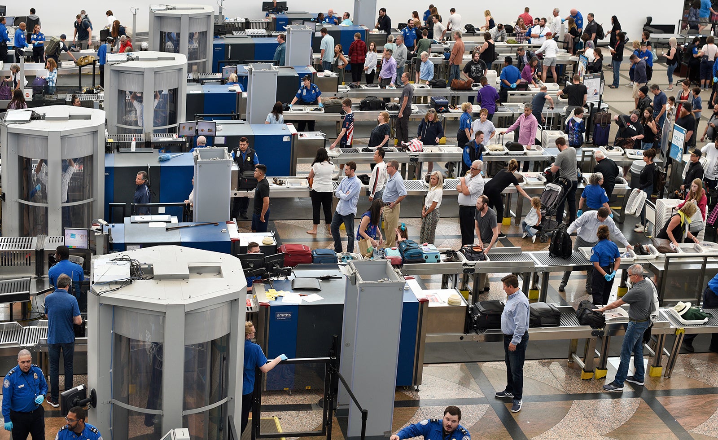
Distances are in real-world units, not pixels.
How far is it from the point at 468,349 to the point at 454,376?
70cm

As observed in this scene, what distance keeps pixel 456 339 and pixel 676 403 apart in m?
2.55

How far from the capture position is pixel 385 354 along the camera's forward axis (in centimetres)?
815

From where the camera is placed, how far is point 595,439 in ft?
28.9

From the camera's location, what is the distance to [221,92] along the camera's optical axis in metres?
16.8

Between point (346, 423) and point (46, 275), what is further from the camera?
point (46, 275)

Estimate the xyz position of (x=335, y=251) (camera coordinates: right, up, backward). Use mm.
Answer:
(-341, -452, -12414)

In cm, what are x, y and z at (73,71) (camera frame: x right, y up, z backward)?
(-716, 372, -2152)

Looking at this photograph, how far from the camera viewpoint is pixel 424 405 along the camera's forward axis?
362 inches

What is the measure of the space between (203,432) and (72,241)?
3.97 meters

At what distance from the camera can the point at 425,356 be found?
10266 mm

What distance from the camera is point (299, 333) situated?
29.9ft

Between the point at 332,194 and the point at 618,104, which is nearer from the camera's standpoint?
the point at 332,194

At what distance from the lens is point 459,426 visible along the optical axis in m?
7.12

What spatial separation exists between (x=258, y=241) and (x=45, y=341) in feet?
9.52

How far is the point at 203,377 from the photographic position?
272 inches

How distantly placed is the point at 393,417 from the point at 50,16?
875 inches

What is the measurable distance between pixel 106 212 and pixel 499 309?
5.72 meters

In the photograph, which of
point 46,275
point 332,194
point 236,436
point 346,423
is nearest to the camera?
point 236,436

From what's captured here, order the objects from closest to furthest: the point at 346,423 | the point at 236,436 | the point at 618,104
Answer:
1. the point at 236,436
2. the point at 346,423
3. the point at 618,104

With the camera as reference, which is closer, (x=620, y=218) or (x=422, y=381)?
(x=422, y=381)

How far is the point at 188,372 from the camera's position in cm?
680

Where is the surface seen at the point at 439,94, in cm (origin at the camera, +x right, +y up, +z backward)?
(183, 285, -1956)
